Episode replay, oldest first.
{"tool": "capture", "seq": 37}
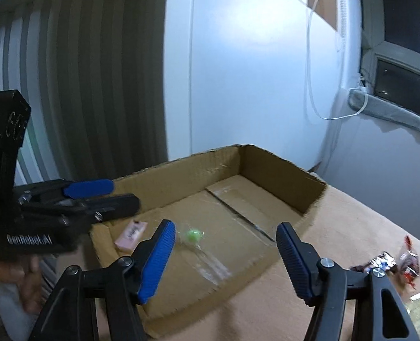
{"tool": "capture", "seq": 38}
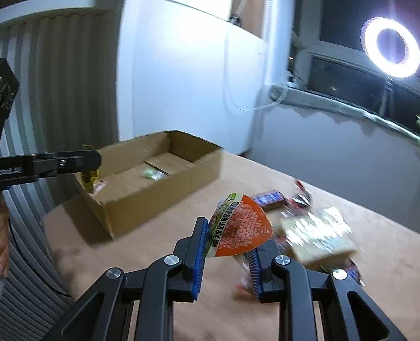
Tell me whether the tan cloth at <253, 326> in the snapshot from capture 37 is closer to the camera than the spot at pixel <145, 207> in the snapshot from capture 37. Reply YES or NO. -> YES
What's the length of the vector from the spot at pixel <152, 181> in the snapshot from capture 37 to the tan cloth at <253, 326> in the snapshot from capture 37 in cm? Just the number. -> 20.5
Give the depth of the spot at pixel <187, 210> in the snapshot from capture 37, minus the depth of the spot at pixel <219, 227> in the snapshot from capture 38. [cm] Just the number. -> 16.2
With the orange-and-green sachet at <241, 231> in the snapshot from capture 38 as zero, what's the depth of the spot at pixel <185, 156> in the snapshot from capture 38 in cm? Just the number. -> 35.2
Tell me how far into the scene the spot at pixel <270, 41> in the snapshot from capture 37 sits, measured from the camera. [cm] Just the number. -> 27.7
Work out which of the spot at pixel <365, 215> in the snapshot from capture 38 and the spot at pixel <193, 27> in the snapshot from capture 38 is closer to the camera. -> spot at pixel <365, 215> in the snapshot from capture 38
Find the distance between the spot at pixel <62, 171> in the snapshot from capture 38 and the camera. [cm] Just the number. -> 12.6
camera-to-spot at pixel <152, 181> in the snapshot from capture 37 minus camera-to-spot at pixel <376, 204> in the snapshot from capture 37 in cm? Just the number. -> -27.7
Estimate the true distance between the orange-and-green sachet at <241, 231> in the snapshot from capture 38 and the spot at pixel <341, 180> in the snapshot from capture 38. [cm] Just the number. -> 79.7
